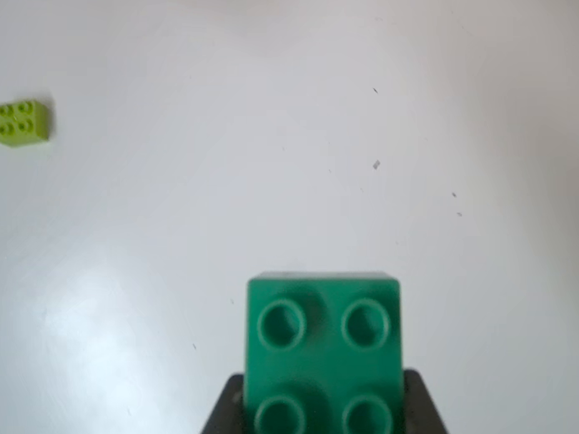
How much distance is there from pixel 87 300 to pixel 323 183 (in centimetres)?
22.3

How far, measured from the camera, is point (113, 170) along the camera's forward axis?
1.270 feet

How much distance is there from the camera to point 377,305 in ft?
0.264

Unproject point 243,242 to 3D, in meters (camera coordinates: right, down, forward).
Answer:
(-0.039, 0.019, 0.380)

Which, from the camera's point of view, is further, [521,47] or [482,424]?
[521,47]

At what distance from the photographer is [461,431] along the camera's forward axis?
36.2 cm

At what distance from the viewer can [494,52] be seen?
0.408 metres

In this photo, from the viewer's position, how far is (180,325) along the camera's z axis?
371mm

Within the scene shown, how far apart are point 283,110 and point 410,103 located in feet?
0.409

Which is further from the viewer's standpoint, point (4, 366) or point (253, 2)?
point (253, 2)

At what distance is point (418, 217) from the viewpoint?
38.4 centimetres

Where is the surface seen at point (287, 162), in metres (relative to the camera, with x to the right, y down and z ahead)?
(-0.001, -0.049, 0.389)

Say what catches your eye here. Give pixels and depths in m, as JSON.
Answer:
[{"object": "dark green brick", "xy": [322, 367], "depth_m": 0.082}]

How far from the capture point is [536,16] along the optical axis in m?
0.415

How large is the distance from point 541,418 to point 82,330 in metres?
0.391

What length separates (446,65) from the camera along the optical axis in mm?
404

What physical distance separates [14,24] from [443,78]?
425mm
